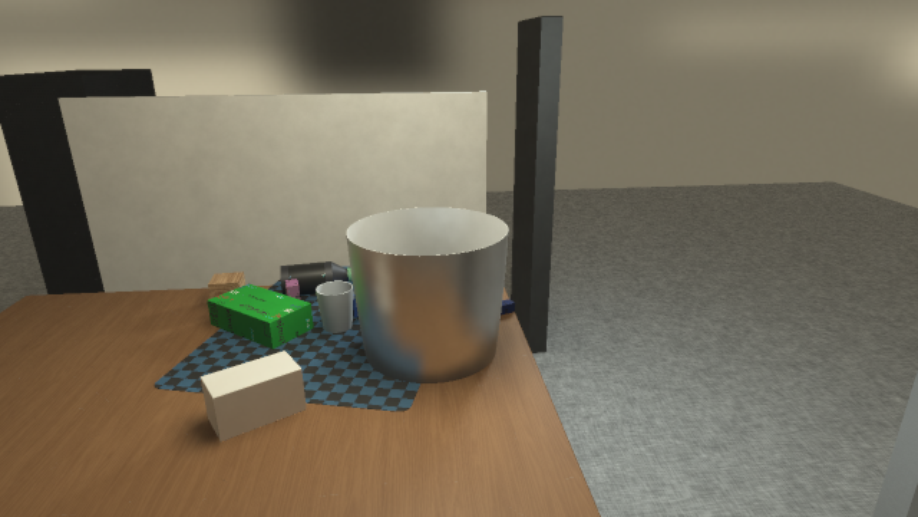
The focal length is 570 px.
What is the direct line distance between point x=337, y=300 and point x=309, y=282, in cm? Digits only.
17.6
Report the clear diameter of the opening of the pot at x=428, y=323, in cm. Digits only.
24.6
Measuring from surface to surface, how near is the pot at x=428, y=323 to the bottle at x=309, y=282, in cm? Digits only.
17.7
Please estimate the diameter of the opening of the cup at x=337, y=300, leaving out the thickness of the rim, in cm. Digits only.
5.9
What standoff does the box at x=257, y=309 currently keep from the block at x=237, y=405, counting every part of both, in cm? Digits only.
13.5
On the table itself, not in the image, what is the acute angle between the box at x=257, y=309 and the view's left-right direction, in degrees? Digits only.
33
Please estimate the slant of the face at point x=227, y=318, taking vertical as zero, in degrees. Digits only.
0
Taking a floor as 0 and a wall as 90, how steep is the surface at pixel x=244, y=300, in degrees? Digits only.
0
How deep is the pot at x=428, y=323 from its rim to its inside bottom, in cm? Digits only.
20.6
